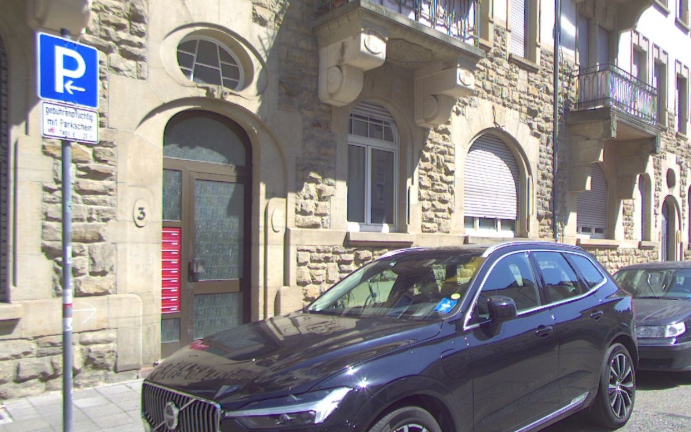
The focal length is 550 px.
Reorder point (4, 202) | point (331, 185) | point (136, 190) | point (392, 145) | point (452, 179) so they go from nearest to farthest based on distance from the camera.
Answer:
point (4, 202)
point (136, 190)
point (331, 185)
point (392, 145)
point (452, 179)

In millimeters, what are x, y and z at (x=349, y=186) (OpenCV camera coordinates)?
(87, -463, 9175)

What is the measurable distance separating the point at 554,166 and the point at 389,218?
16.6 ft

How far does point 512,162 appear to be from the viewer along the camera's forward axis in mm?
11585

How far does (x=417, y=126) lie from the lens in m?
9.39

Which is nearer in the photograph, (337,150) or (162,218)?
(162,218)

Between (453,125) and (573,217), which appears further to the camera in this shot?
(573,217)

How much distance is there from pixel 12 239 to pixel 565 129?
1116 centimetres

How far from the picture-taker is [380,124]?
9.70 m

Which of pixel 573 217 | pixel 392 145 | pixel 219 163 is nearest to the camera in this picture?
pixel 219 163

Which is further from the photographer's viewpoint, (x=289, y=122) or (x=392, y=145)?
(x=392, y=145)

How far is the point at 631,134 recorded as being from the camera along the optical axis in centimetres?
1423

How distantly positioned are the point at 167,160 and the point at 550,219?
28.5ft

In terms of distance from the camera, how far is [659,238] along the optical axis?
1605cm

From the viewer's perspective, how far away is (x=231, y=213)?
7.36 m

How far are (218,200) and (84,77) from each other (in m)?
3.17

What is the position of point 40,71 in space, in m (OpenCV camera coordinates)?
(-2.04, -0.93, 3.86)

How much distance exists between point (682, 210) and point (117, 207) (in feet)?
59.5

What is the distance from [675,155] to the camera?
57.1 feet

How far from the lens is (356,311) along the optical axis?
172 inches

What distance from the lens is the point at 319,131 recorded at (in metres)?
7.96

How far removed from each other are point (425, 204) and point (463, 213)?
1089mm

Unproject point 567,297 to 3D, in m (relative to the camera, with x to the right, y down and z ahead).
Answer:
(1.82, 0.64, 4.42)
